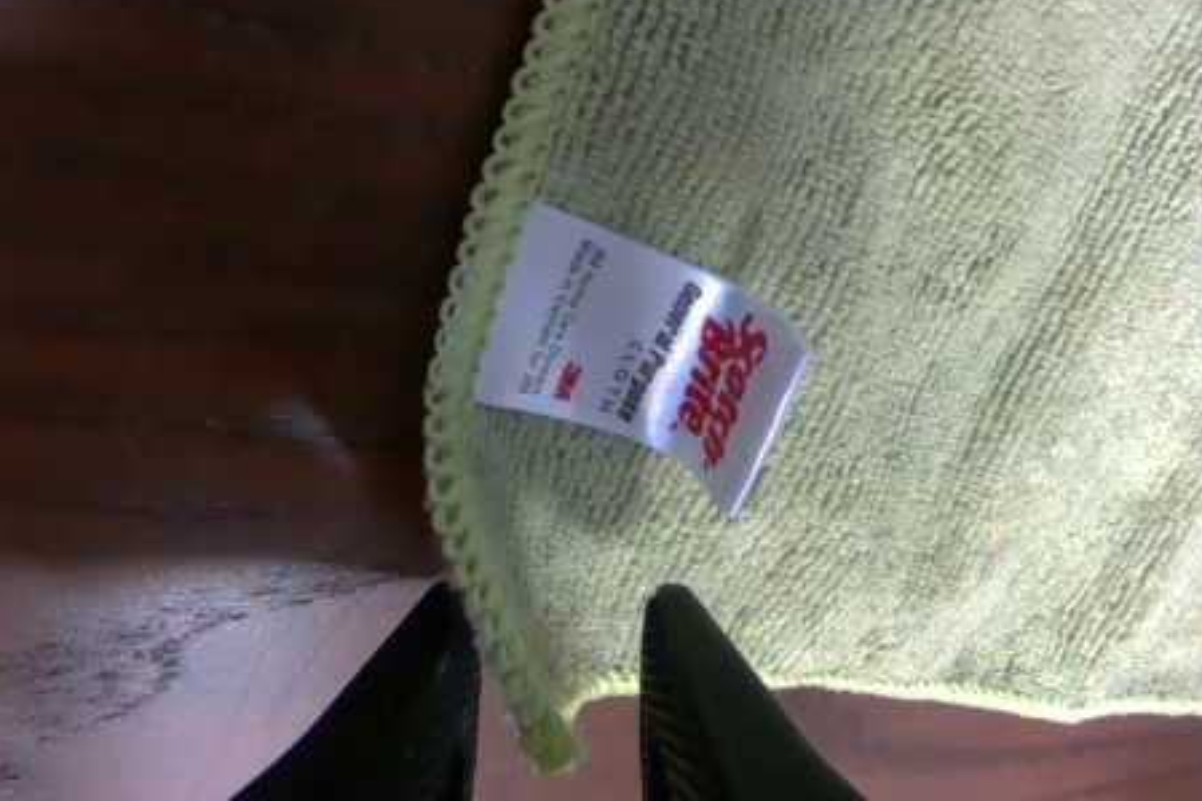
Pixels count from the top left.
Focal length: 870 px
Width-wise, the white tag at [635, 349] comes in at 2.1 cm.
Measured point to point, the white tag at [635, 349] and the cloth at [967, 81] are 5.2 cm apart.
